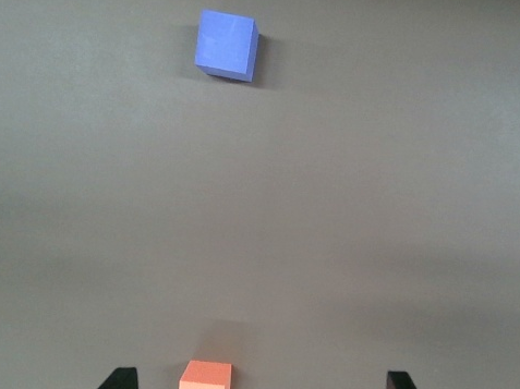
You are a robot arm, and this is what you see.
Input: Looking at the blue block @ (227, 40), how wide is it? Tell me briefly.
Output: Somewhere near 2.6 inches.
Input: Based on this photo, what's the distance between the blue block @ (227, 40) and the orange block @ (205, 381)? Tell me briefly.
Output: About 16.7 inches.
